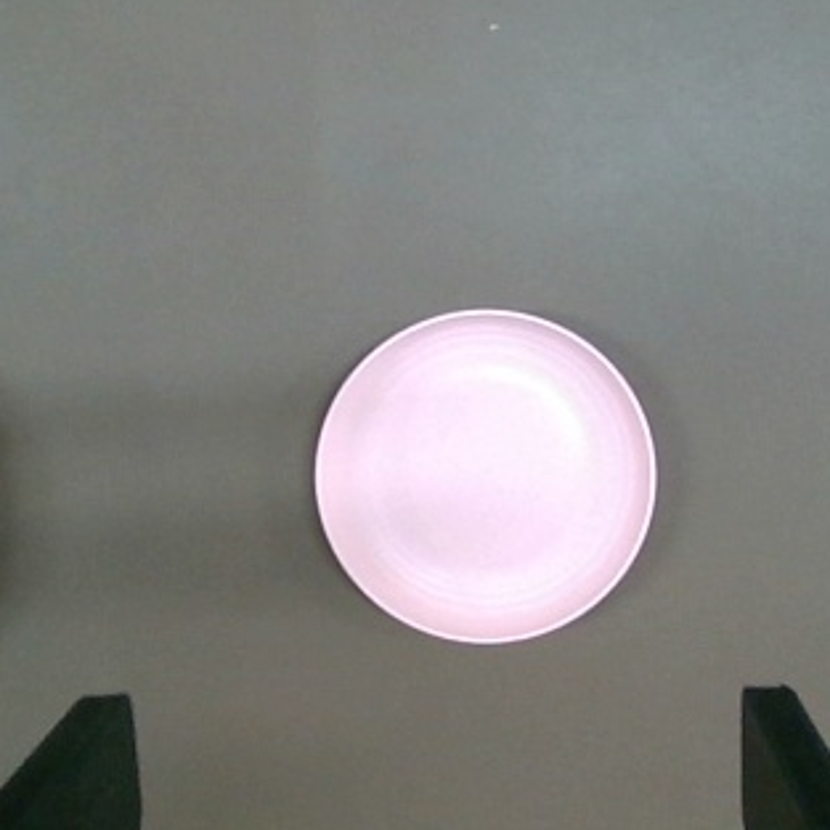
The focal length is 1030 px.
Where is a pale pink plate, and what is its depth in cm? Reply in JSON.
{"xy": [486, 475], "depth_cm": 60.7}
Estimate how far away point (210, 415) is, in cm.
61.2
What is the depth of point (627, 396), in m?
0.593
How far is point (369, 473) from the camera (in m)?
0.603
